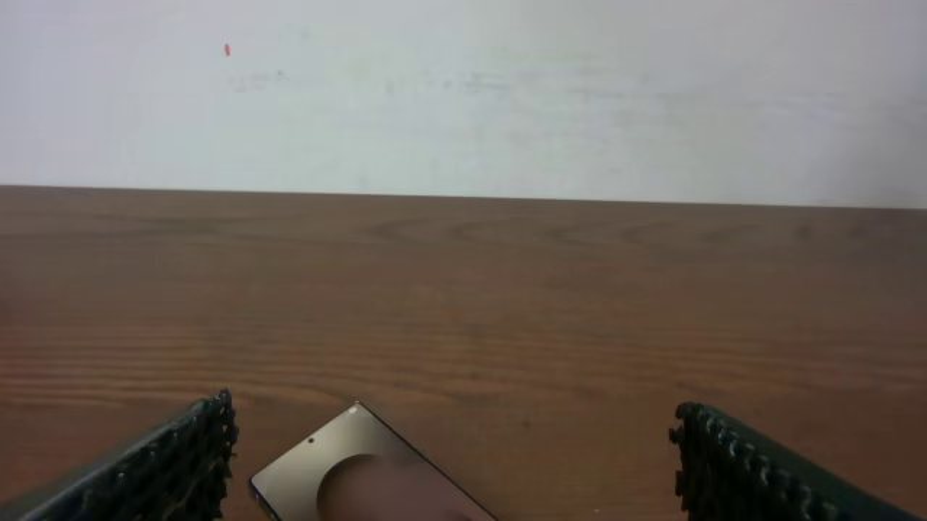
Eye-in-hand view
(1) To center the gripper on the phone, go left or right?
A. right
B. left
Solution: B. left
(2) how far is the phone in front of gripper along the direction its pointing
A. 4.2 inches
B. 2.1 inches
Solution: A. 4.2 inches
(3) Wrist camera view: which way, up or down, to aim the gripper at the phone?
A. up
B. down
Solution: B. down
